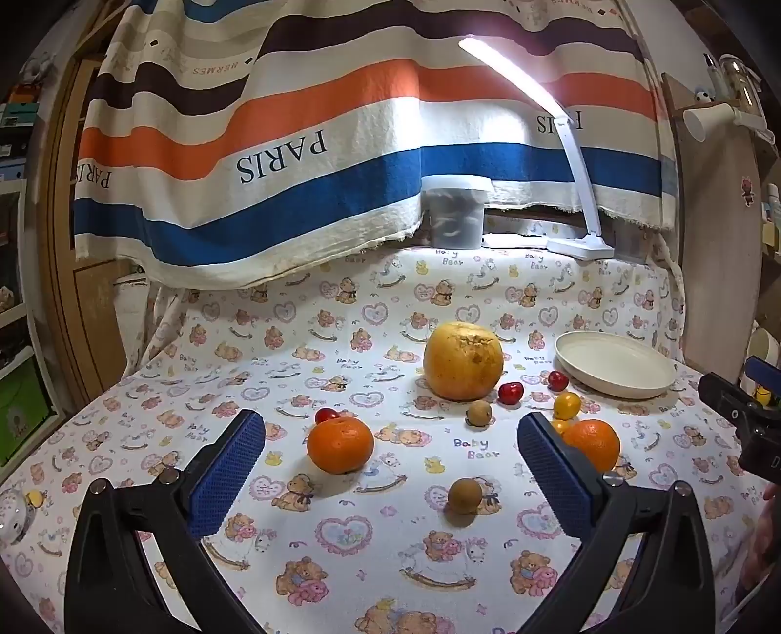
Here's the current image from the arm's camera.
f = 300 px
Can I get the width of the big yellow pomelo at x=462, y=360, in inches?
3.2 inches
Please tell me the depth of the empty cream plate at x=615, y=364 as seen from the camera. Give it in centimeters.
34.0 centimeters
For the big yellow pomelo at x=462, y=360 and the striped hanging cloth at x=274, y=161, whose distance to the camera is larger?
the striped hanging cloth
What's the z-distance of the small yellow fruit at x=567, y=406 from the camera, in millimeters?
246 millimeters
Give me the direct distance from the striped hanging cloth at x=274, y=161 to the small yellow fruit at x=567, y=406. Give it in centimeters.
44.0 centimeters
